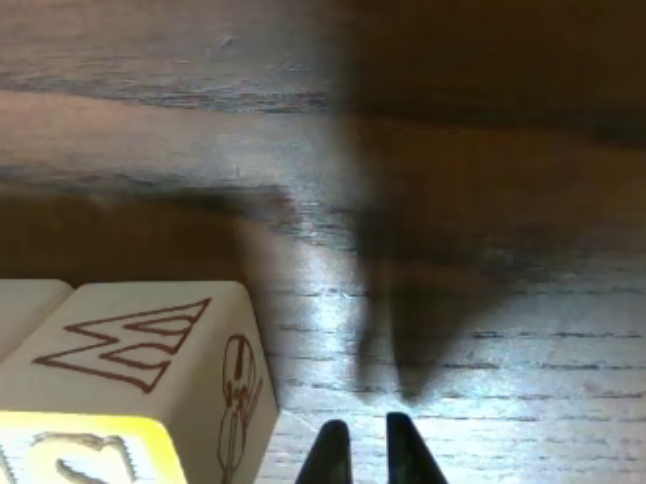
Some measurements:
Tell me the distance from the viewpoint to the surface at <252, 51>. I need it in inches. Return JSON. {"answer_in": 3.2}
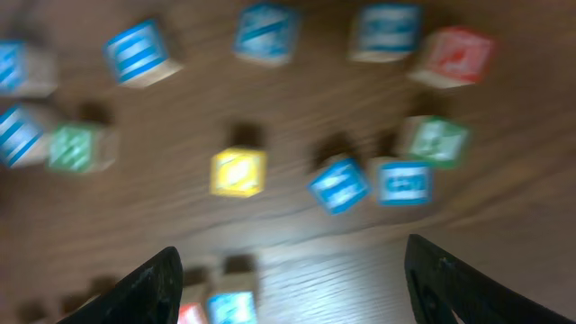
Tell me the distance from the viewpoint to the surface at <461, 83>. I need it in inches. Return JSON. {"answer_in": 7.7}
